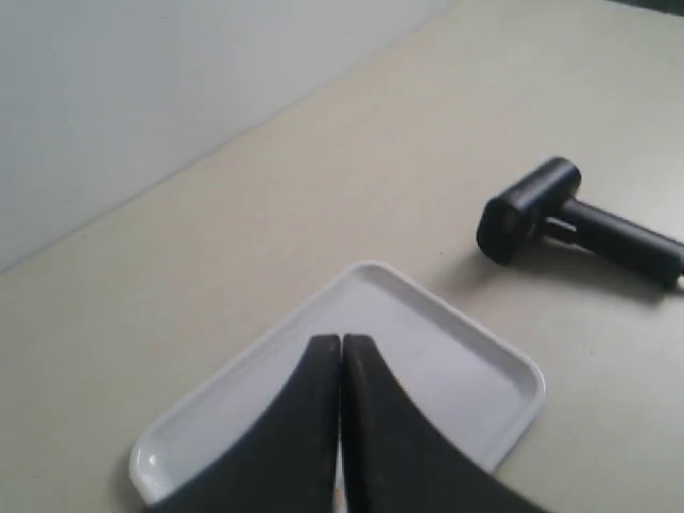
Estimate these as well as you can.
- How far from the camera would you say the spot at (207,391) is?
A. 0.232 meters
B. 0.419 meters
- B.
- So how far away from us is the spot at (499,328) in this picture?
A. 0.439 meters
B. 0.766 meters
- A.
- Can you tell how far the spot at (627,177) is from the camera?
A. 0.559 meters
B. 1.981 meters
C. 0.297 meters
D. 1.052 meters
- A.
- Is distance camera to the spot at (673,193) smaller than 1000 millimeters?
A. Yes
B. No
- A.
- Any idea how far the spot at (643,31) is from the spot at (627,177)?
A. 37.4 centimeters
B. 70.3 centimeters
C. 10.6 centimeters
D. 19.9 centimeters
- A.
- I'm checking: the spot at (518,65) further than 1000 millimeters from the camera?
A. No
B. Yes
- A.
